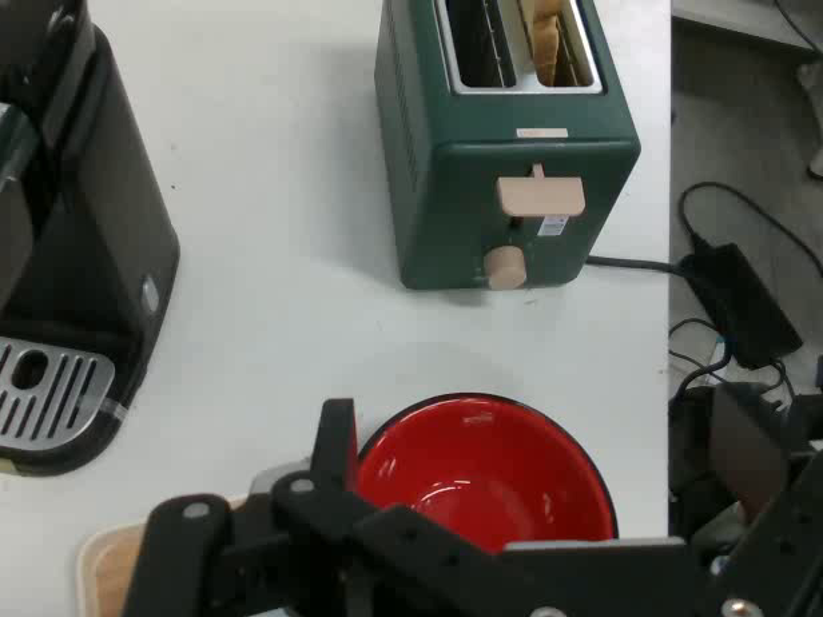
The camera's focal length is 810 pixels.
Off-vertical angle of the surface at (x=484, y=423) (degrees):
23
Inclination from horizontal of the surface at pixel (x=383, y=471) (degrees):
61
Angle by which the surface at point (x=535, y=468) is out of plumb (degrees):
26
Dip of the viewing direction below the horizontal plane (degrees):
59
